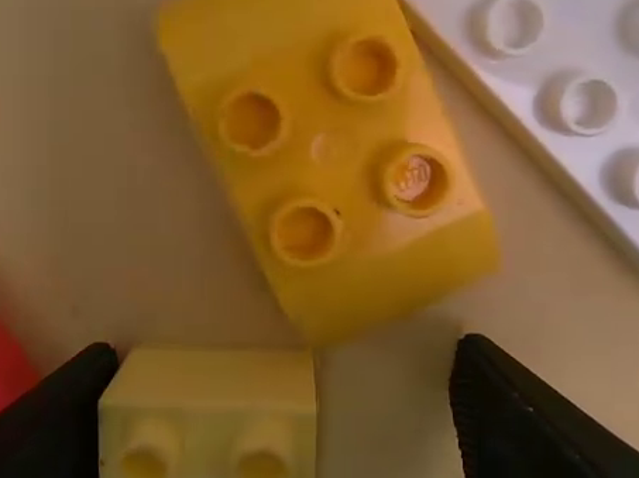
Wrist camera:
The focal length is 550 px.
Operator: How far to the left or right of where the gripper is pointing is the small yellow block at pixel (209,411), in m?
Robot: left 0.012 m
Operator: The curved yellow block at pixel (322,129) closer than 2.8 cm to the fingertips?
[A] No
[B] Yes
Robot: A
